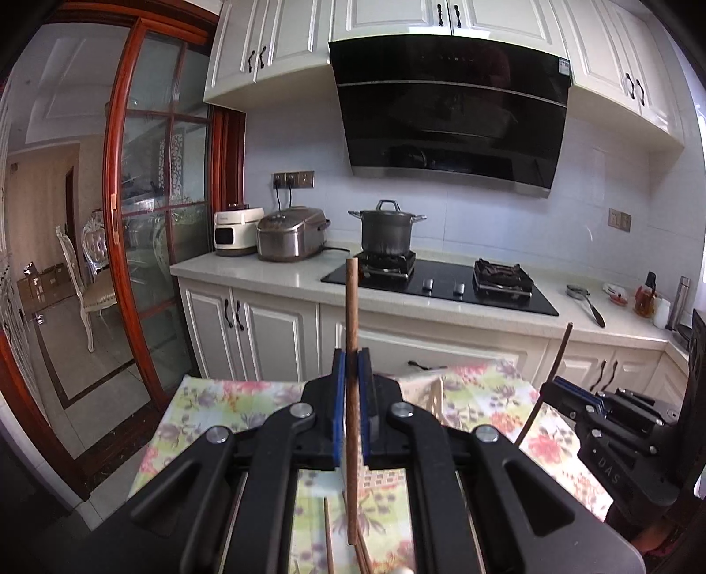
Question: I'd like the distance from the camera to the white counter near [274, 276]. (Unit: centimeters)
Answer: ~95.7 centimeters

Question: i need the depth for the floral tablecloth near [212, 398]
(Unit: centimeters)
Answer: ~48.2 centimeters

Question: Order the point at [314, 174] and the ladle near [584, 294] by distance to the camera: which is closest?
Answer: The ladle near [584, 294]

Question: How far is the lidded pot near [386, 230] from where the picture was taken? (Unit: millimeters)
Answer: ~942 millimeters

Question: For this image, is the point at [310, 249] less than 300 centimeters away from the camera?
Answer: Yes

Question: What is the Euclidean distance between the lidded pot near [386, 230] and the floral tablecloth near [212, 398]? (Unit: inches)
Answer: ~29.8 inches

